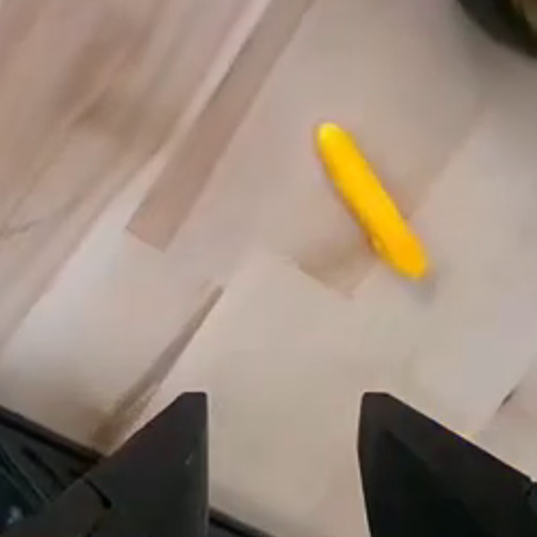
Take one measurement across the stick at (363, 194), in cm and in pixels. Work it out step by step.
Real size ≈ 7.0 cm
Edges: (318, 125), (420, 281)
Size in pixels = √((420 - 318)² + (281 - 125)²) = 186 px
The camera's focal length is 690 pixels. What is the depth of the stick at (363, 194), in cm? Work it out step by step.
Distance from the camera = focal length · real size / size in pixels = 690 · 7.0 / 186 = 26.0 cm
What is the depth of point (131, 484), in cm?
7.3
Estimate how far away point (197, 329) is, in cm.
26.9
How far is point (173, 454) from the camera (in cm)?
8.2
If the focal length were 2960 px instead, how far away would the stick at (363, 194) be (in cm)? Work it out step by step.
Distance from the camera = focal length · real size / size in pixels = 2960 · 7.0 / 186 = 111.4 cm
